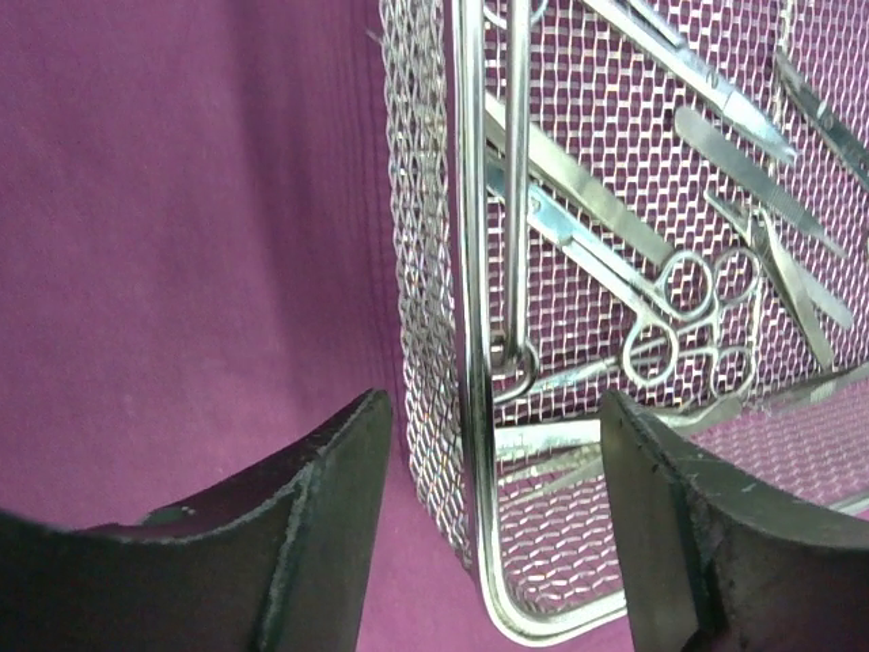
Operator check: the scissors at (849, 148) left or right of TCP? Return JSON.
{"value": "right"}
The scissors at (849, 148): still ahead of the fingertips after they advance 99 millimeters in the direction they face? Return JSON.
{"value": true}
